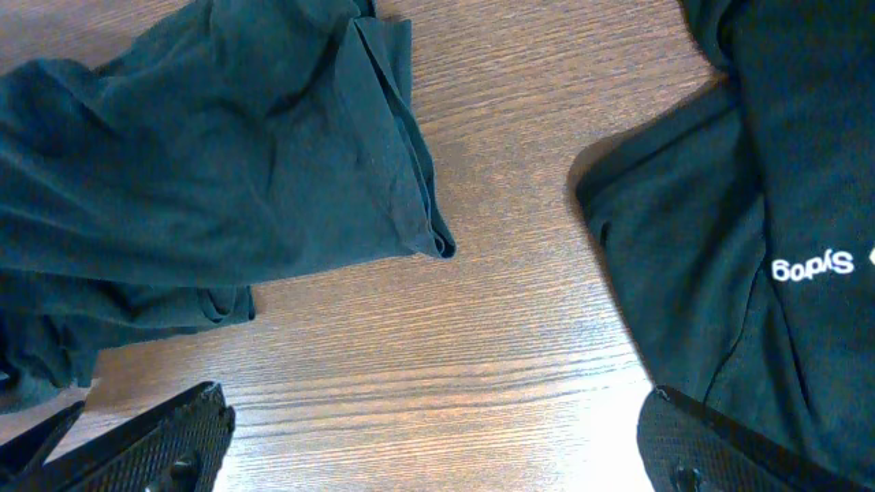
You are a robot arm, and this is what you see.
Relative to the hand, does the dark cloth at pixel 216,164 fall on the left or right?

Left

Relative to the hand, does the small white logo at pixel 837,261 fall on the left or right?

Right

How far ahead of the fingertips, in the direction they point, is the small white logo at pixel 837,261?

13.8 centimetres

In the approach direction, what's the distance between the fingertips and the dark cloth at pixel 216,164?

19.6 centimetres

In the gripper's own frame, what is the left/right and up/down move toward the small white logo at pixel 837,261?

21.3 centimetres to the right / 3.4 centimetres down

